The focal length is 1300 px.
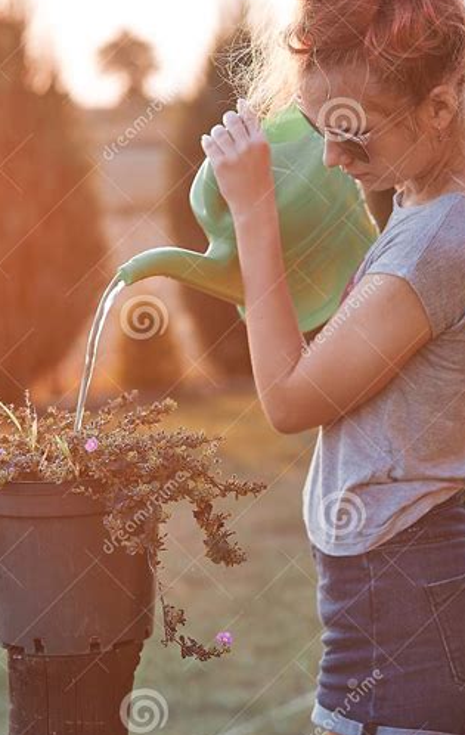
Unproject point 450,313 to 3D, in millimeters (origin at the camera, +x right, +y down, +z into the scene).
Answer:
(251, -62, 1508)

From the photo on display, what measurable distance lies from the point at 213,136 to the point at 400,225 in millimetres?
261

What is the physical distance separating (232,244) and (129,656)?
558 mm

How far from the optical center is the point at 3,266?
736cm

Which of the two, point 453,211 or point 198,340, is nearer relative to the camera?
point 453,211

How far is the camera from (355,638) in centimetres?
157

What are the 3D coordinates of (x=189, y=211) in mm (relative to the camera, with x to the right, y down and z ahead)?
(-267, -972, 8127)

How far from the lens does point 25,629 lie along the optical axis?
5.23 feet

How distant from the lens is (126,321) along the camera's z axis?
24.7 feet

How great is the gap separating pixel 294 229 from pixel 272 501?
13.4ft

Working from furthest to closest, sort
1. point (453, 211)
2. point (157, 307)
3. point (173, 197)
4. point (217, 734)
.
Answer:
point (173, 197) → point (157, 307) → point (217, 734) → point (453, 211)

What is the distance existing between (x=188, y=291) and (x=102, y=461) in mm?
7022

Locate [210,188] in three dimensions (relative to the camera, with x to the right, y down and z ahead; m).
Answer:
(-0.03, -0.24, 1.74)

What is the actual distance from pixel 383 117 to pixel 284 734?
2340mm

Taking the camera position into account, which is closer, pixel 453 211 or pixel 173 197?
pixel 453 211

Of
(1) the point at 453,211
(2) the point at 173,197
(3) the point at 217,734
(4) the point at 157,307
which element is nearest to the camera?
(1) the point at 453,211

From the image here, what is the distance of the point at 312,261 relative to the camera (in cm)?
184

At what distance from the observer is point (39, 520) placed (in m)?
1.57

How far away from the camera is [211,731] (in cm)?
349

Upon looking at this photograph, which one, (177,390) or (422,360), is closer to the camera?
(422,360)

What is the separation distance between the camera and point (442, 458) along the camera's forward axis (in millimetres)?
1572

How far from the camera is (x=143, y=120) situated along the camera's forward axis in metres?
3.60

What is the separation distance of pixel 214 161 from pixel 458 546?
55cm
